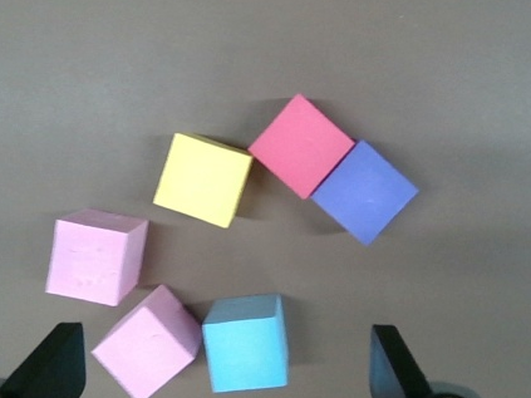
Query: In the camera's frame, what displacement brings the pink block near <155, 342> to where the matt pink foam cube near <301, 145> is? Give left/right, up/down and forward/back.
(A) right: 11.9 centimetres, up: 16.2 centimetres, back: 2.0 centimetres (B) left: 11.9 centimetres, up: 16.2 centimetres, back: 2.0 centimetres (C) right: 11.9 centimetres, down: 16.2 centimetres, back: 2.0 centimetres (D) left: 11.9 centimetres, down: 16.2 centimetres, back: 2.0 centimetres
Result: (A) right: 11.9 centimetres, up: 16.2 centimetres, back: 2.0 centimetres
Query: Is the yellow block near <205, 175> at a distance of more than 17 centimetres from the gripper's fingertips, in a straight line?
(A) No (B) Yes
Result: (B) Yes
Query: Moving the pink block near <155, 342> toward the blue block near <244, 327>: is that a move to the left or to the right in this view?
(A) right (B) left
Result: (A) right
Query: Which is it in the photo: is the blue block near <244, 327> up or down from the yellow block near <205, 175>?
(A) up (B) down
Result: (B) down
